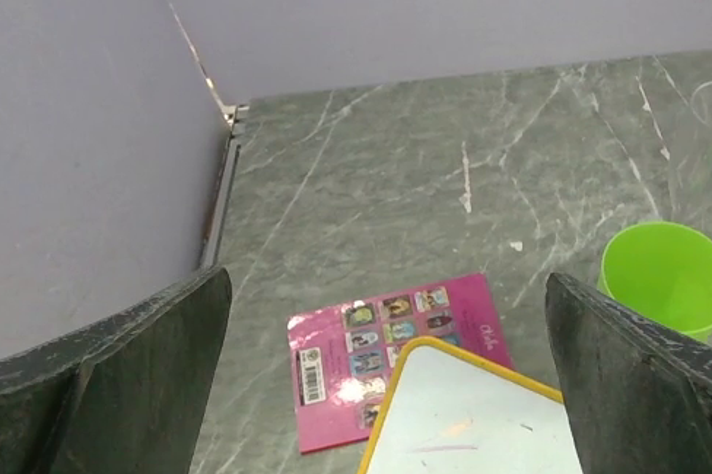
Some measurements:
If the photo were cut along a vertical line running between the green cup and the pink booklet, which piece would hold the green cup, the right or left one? right
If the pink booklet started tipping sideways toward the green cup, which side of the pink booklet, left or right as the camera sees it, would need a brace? right
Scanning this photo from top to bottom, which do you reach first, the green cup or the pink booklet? the green cup
